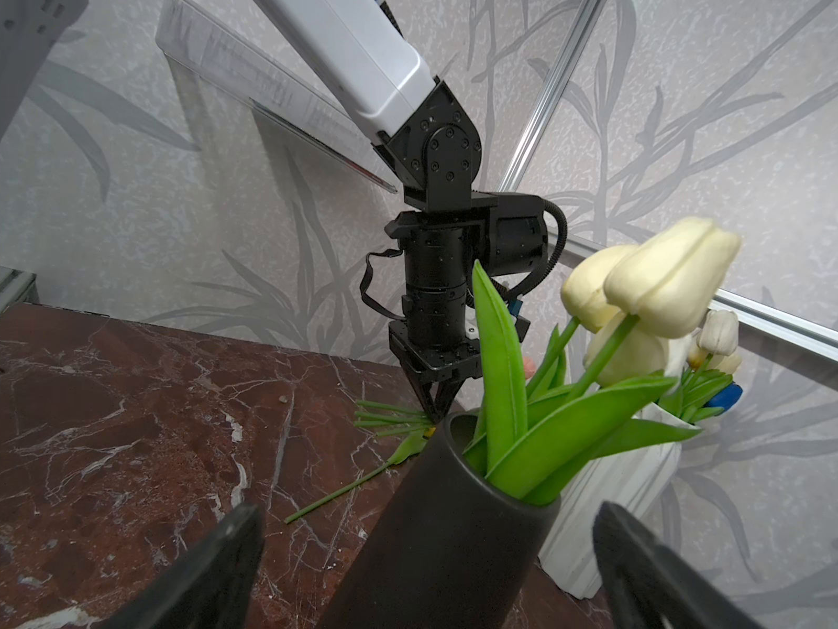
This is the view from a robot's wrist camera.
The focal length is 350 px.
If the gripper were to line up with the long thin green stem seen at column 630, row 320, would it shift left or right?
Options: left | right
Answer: right
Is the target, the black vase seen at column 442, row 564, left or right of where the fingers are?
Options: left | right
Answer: right
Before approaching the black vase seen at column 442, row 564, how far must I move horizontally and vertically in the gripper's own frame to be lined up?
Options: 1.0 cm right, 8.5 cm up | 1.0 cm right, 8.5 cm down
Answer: 1.0 cm right, 8.5 cm down
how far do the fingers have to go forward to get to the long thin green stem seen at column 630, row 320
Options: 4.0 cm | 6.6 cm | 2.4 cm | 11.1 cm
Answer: 6.6 cm
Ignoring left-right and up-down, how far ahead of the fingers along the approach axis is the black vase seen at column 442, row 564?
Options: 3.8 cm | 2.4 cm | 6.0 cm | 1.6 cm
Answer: 3.8 cm
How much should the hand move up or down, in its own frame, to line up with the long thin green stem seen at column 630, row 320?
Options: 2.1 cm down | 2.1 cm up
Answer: 2.1 cm up
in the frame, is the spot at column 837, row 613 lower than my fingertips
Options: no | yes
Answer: yes
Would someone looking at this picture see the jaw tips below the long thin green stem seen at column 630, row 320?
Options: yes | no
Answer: yes
